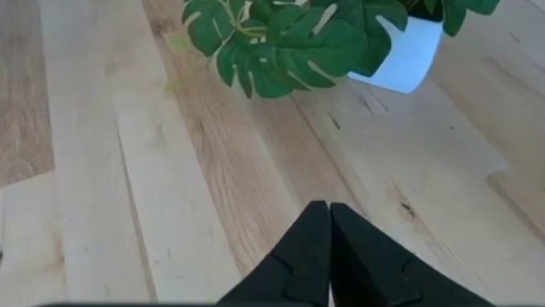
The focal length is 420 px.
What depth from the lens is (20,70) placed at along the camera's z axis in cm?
34.0

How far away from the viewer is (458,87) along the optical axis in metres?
0.29

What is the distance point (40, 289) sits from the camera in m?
0.23

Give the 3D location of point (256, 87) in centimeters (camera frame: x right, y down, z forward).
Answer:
(-1.0, -4.2, 27.2)

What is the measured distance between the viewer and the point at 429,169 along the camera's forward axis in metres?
0.26

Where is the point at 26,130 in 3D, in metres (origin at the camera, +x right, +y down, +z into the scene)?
(-0.171, -0.016, 0.300)

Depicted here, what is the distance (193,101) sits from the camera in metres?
0.30

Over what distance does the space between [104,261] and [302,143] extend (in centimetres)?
13.5

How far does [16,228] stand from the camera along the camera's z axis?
25.3cm

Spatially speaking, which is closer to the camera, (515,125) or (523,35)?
(515,125)

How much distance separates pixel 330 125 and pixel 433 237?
0.322ft

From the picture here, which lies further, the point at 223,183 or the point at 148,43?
the point at 148,43

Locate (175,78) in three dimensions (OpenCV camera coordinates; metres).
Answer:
(-0.073, -0.057, 0.321)

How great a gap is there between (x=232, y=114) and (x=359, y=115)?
8.7 cm

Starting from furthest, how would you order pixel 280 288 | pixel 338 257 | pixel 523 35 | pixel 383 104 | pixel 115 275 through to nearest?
pixel 523 35, pixel 383 104, pixel 115 275, pixel 338 257, pixel 280 288

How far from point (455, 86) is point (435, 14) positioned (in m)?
0.09

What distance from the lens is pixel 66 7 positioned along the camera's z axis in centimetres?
39.1

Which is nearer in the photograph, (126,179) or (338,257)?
(338,257)

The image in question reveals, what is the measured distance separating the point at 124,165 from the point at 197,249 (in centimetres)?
8.0

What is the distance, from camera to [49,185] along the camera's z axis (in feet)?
0.89

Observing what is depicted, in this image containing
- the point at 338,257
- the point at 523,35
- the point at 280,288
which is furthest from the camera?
the point at 523,35

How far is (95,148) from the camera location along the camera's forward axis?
0.28 meters

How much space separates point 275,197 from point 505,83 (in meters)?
0.19
